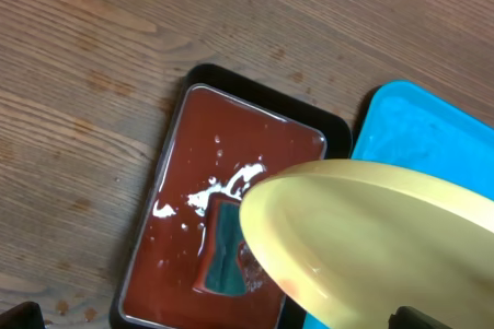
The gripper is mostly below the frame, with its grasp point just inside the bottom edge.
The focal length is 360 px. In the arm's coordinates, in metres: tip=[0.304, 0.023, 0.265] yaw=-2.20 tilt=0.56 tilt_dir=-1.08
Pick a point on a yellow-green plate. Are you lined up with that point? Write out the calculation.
Yellow-green plate: at (341, 248)
Spot straight below the gripper: (145, 242)
Offset right in the image ≈ 0.115 m
Offset up in the image ≈ 0.007 m
Image right, in the arm's axes = (cos(yaw), sin(yaw)) = (cos(-2.20), sin(-2.20)) = (-0.589, -0.808)
Image up, in the arm's axes = (-sin(yaw), cos(yaw)) = (0.808, -0.589)
Move = offset right × image right + offset up × image up = 0.115 × (-0.589, -0.808) + 0.007 × (0.808, -0.589) = (-0.062, -0.097) m
Goal = tip + move = (0.304, 0.023) + (-0.062, -0.097) = (0.242, -0.074) m
Length of the move = √((-0.062)² + (-0.097)²) = 0.115 m
Lined up (within 0.02 m)? 0.115 ≥ 0.02, so no
